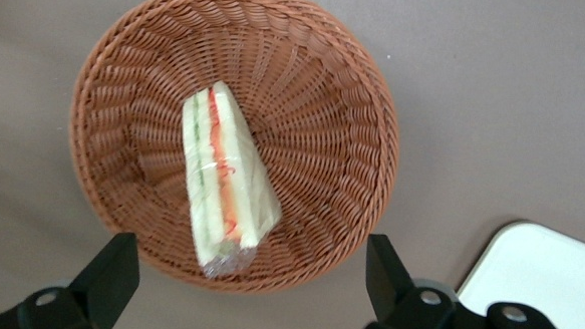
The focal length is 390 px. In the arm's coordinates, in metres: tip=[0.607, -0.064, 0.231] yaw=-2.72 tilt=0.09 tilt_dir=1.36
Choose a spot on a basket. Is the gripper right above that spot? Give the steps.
Basket: pixel (309, 89)
Going straight down, the gripper lands at: (282, 116)
Gap right in the image ≈ 0.025 m
Gap up in the image ≈ 0.026 m
Image right, in the arm's axes = (cos(yaw), sin(yaw)) = (cos(-2.72), sin(-2.72)) = (-0.912, -0.409)
Image up, in the arm's axes = (-sin(yaw), cos(yaw)) = (0.409, -0.912)
Move = gap right × image right + gap up × image up = 0.025 × (-0.912, -0.409) + 0.026 × (0.409, -0.912) = (-0.012, -0.034) m
New position = tip + move = (0.607, -0.064) + (-0.012, -0.034) = (0.595, -0.098) m
Length of the move = √((-0.012)² + (-0.034)²) = 0.036 m
Lined up (within 0.02 m)? 0.036 ≥ 0.02, so no
